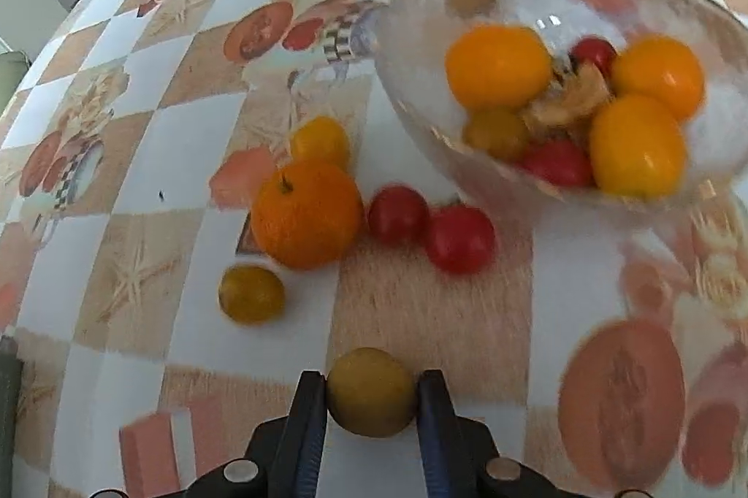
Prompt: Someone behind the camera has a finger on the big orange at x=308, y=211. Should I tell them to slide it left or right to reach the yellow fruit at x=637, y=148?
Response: right

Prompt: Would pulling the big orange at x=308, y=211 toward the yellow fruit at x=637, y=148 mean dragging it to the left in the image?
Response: no

